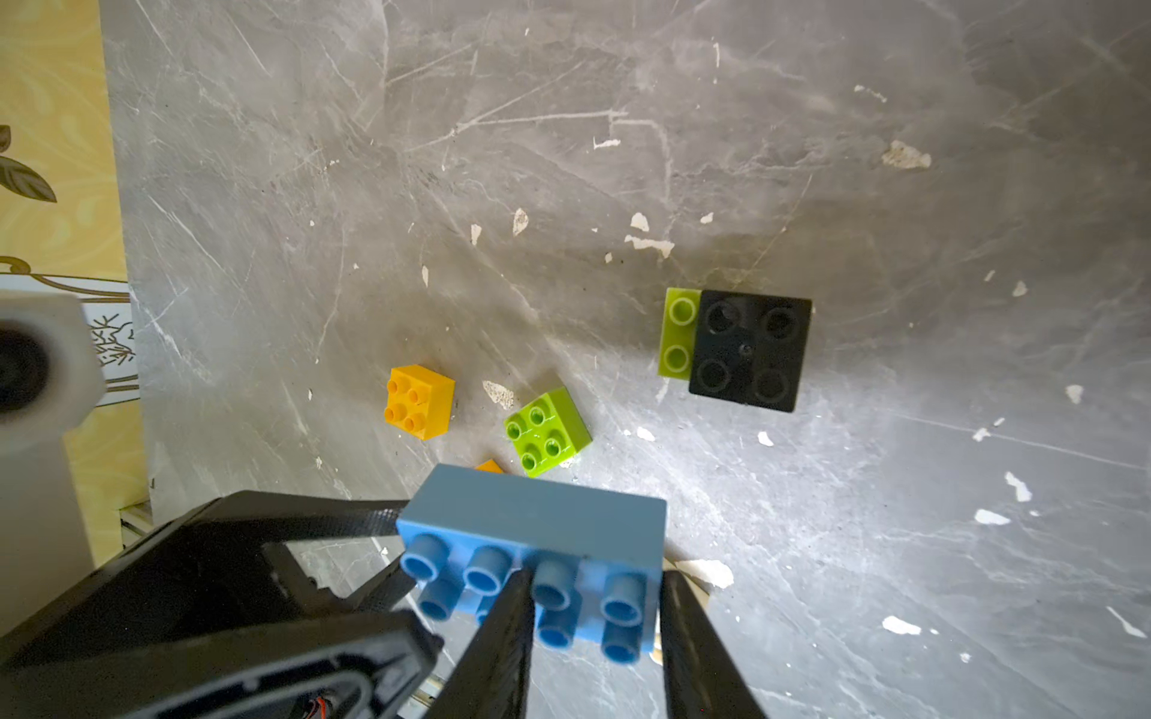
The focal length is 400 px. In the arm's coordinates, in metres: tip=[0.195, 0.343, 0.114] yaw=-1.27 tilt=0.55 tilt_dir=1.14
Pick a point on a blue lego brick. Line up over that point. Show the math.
Blue lego brick: pixel (481, 525)
Where the gripper would land: (590, 592)
Offset right in the picture ≈ -0.024 m
Offset up in the picture ≈ 0.014 m
Picture right, in the arm's axes = (cos(yaw), sin(yaw)) = (cos(-1.27), sin(-1.27)) = (0.296, -0.955)
Picture up, in the arm's axes = (-sin(yaw), cos(yaw)) = (0.955, 0.296)
Move = offset right × picture right + offset up × picture up = -0.024 × (0.296, -0.955) + 0.014 × (0.955, 0.296) = (0.006, 0.027) m
Goal = tip + move = (0.195, 0.343) + (0.006, 0.027) = (0.201, 0.370) m
Length of the move = √(0.006² + 0.027²) = 0.028 m
Already lined up (within 0.02 m)? 0.028 ≥ 0.02, so no
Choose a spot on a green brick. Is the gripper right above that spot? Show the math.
Green brick: pixel (545, 430)
Where the gripper would land: (590, 592)
Offset right in the picture ≈ -0.062 m
Offset up in the picture ≈ 0.008 m
Picture right, in the arm's axes = (cos(yaw), sin(yaw)) = (cos(-1.27), sin(-1.27)) = (0.296, -0.955)
Picture up, in the arm's axes = (-sin(yaw), cos(yaw)) = (0.955, 0.296)
Move = offset right × picture right + offset up × picture up = -0.062 × (0.296, -0.955) + 0.008 × (0.955, 0.296) = (-0.011, 0.062) m
Goal = tip + move = (0.195, 0.343) + (-0.011, 0.062) = (0.184, 0.405) m
Length of the move = √((-0.011)² + 0.062²) = 0.063 m
Lined up (within 0.02 m)? 0.063 ≥ 0.02, so no
